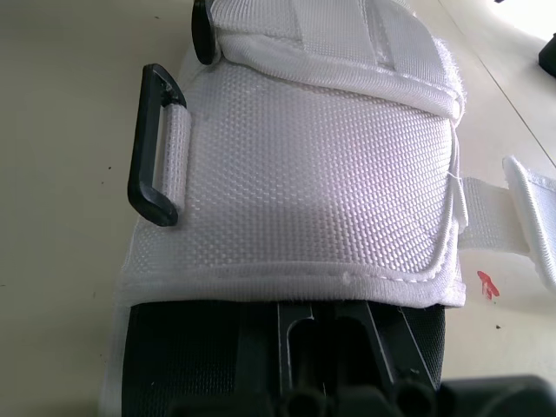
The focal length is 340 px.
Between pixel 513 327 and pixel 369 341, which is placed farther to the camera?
pixel 513 327

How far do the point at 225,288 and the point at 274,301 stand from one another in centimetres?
1.0

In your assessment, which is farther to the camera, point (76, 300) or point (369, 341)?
point (76, 300)

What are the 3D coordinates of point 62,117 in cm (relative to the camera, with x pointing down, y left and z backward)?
(-3.0, 6.9, -10.8)

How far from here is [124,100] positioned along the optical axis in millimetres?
122

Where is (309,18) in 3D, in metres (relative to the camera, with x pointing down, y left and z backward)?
(-0.051, -0.008, -0.089)

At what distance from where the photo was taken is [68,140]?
0.104 meters

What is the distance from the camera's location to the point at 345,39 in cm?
8.7

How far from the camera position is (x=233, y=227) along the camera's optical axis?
7.0 centimetres

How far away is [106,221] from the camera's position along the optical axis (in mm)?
94

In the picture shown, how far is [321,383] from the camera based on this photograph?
0.062 meters

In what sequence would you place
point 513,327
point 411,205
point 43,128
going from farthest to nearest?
point 513,327
point 43,128
point 411,205

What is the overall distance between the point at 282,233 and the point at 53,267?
58 millimetres

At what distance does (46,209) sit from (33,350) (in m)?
0.036

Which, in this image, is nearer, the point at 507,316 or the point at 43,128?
the point at 43,128

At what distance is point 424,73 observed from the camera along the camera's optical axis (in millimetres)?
91

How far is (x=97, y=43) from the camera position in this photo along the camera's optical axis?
0.439 feet

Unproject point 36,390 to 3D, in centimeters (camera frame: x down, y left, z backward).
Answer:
(3.7, 4.9, -6.9)

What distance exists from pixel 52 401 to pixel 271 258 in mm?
53

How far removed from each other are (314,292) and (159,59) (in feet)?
0.409

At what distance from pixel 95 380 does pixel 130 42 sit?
5.09 inches

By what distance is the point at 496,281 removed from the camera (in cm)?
13.9

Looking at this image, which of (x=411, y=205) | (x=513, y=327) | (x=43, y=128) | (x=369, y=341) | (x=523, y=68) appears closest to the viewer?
(x=369, y=341)
